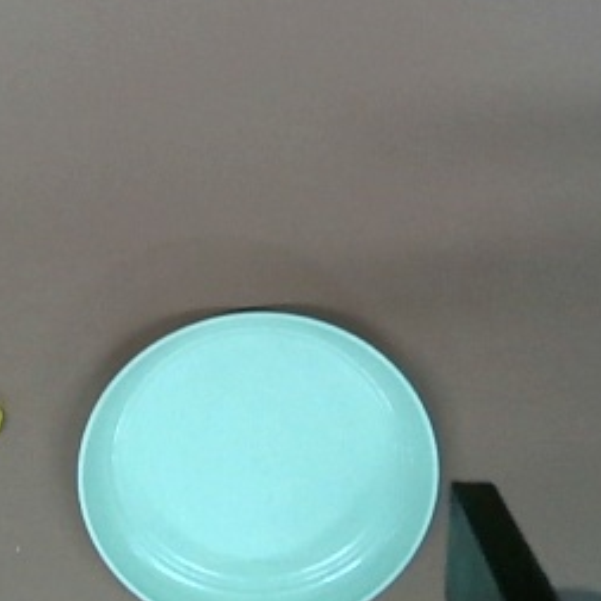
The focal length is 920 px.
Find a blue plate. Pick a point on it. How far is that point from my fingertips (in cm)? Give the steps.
Where the fingertips would meet: pixel (187, 502), depth ~ 16.4 cm
Blue plate: pixel (260, 450), depth ~ 52.0 cm
Ahead = object depth - fingertip depth = 52.0 - 16.4 = 35.6 cm
Right of the fingertips ~ 1.8 cm
Down from the fingertips ~ 10.0 cm
Total distance = sqrt(ahead**2 + right**2 + down**2) = sqrt(35.6**2 + 1.8**2 + 10.0**2) = 37.0 cm
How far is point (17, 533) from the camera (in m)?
0.53
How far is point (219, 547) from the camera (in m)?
0.53
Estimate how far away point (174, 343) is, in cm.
49.0
